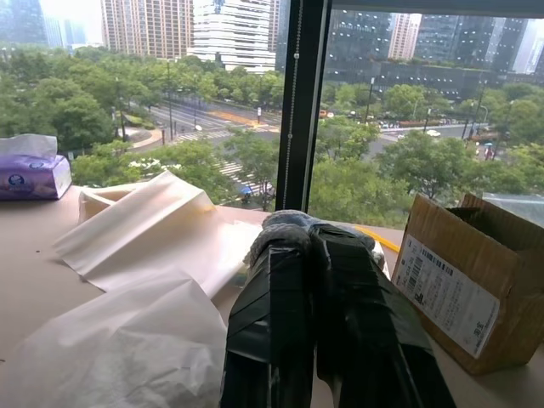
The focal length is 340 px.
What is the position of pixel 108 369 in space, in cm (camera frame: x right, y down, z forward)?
(-9.4, 9.5, 19.3)

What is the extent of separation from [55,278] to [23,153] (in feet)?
1.009

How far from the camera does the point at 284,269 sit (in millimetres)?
72

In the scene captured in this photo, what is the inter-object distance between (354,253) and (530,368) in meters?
0.330

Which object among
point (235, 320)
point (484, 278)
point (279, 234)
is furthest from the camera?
point (484, 278)

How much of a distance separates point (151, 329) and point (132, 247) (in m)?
0.200

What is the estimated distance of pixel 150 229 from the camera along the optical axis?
407 millimetres

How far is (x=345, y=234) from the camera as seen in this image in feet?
0.285

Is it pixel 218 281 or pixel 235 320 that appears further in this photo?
pixel 218 281

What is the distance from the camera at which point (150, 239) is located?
404 mm

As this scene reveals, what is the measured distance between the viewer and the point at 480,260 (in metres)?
0.268

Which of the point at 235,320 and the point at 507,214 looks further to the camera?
the point at 507,214

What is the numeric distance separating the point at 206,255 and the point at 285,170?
0.429 meters

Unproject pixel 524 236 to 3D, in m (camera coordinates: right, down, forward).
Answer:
(0.225, 0.026, 0.292)

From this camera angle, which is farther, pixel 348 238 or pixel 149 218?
pixel 149 218

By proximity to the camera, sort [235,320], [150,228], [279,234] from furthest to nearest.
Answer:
1. [150,228]
2. [279,234]
3. [235,320]

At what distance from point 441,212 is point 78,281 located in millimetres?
369

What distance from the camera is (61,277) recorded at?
0.354 metres

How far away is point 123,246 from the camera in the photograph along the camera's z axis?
38.2cm

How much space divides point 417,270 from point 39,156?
634mm

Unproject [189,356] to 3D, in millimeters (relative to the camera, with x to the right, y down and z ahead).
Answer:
(-48, 89, 199)

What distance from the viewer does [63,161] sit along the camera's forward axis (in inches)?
25.51

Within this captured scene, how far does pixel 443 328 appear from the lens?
0.991ft
